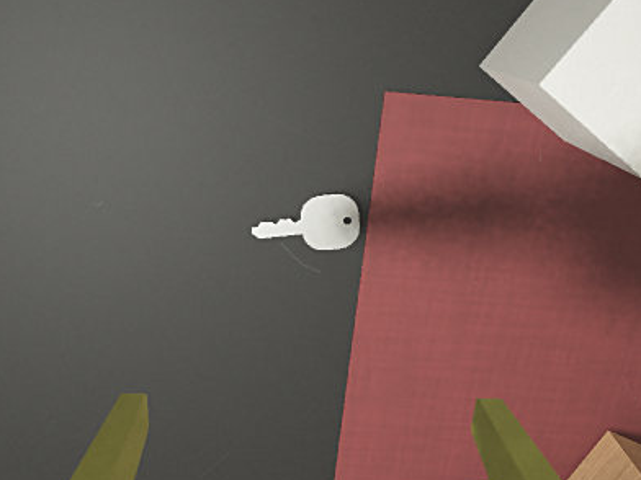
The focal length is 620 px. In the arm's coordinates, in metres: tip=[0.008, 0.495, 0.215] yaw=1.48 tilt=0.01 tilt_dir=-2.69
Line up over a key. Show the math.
Key: at (319, 222)
Where the gripper would land: (301, 231)
Gap right in the picture ≈ 0.008 m
Gap up in the picture ≈ 0.006 m
Picture right, in the arm's axes = (cos(yaw), sin(yaw)) = (cos(1.48), sin(1.48)) = (0.091, 0.996)
Picture up, in the arm's axes = (-sin(yaw), cos(yaw)) = (-0.996, 0.091)
Move = gap right × picture right + gap up × picture up = 0.008 × (0.091, 0.996) + 0.006 × (-0.996, 0.091) = (-0.005, 0.009) m
Goal = tip + move = (0.008, 0.495) + (-0.005, 0.009) = (0.003, 0.504) m
Length of the move = √((-0.005)² + 0.009²) = 0.010 m
Lined up before moving (within 0.02 m)? 0.010 < 0.02, so yes
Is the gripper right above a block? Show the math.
Block: at (617, 59)
Where the gripper would land: (301, 231)
Gap right in the picture ≈ 0.096 m
Gap up in the picture ≈ 0.087 m
Picture right, in the arm's axes = (cos(yaw), sin(yaw)) = (cos(1.48), sin(1.48)) = (0.091, 0.996)
Picture up, in the arm's axes = (-sin(yaw), cos(yaw)) = (-0.996, 0.091)
Move = gap right × picture right + gap up × picture up = 0.096 × (0.091, 0.996) + 0.087 × (-0.996, 0.091) = (-0.078, 0.104) m
Goal = tip + move = (0.008, 0.495) + (-0.078, 0.104) = (-0.070, 0.599) m
Length of the move = √((-0.078)² + 0.104²) = 0.130 m
Lined up (within 0.02 m)? 0.130 ≥ 0.02, so no
